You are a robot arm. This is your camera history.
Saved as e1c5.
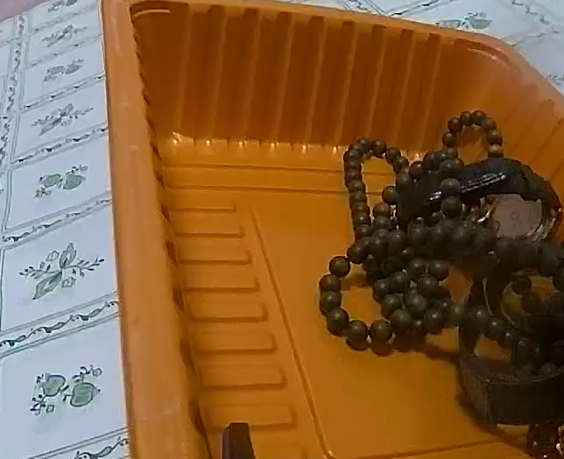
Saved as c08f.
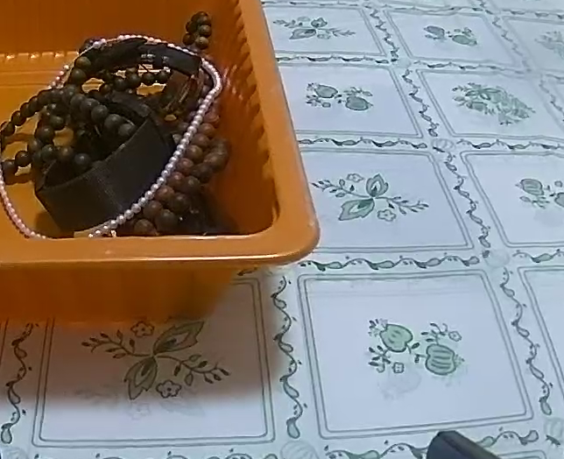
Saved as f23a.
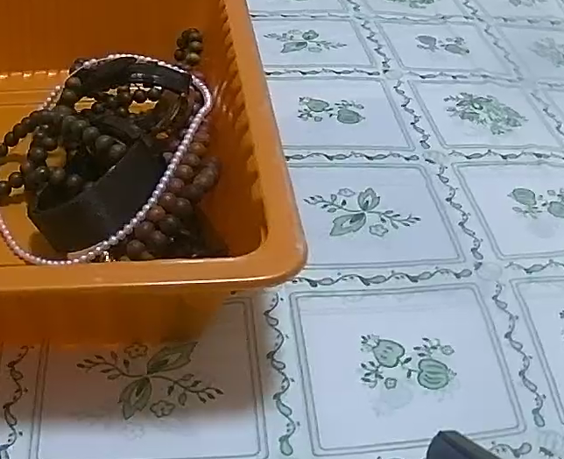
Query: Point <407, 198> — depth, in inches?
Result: around 12.6 inches
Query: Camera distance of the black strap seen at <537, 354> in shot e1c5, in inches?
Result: around 8.2 inches
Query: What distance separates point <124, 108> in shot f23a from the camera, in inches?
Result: around 12.2 inches
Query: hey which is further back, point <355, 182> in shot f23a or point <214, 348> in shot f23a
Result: point <355, 182> in shot f23a
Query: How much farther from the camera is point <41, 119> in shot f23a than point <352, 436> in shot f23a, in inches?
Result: around 2.7 inches
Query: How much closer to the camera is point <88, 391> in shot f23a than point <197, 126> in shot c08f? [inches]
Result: 1.8 inches
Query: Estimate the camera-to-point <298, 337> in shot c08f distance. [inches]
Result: around 9.7 inches
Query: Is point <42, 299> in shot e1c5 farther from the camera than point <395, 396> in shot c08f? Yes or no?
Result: yes
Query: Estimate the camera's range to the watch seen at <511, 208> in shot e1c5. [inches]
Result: around 9.6 inches
